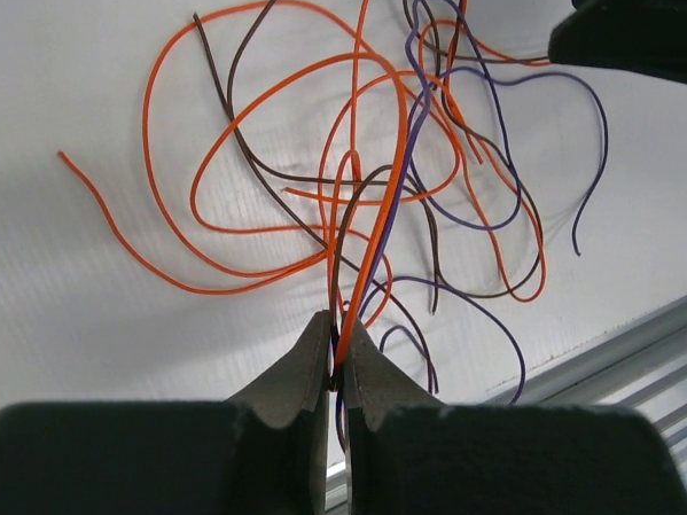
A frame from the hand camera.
Input: please estimate depth for the spot at [390, 142]
[A] 33.2 cm
[B] 51.1 cm
[C] 21.5 cm
Output: [C]
Input: Need depth of the spot at [421, 104] from the camera.
[A] 43.9 cm
[B] 21.7 cm
[C] 5.3 cm
[D] 10.8 cm
Output: [B]
Input: Next, the distance between the spot at [130, 442] and the spot at [431, 188].
[A] 20.9 cm
[B] 44.5 cm
Output: [A]
Input: Need the farther of the spot at [130, 442] and the spot at [431, 188] from the camera.
[A] the spot at [130, 442]
[B] the spot at [431, 188]
Output: [B]
Input: If I'm looking through this camera, how far away is the spot at [360, 57]?
[A] 20.5 cm
[B] 36.9 cm
Output: [A]
